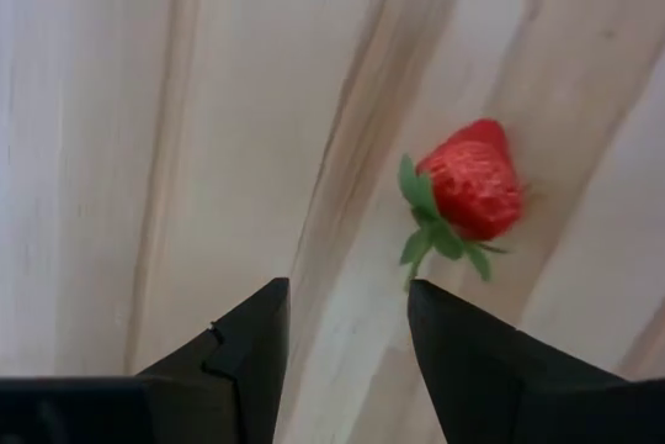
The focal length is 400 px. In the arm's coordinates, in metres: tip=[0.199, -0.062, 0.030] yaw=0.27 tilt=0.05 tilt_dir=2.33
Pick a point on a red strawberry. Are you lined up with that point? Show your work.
Red strawberry: at (473, 181)
Going straight down, the gripper lands at: (344, 248)
Offset right in the picture ≈ 0.031 m
Offset up in the picture ≈ 0.031 m
Picture right, in the arm's axes = (cos(yaw), sin(yaw)) = (cos(0.27), sin(0.27)) = (0.964, 0.267)
Picture up, in the arm's axes = (-sin(yaw), cos(yaw)) = (-0.267, 0.964)
Move = offset right · picture right + offset up · picture up = 0.031 · (0.964, 0.267) + 0.031 · (-0.267, 0.964) = (0.022, 0.038) m
Goal = tip + move = (0.199, -0.062) + (0.022, 0.038) = (0.221, -0.024) m
Distance to move = √(0.022² + 0.038²) = 0.044 m
Lined up (within 0.02 m)? 0.044 ≥ 0.02, so no
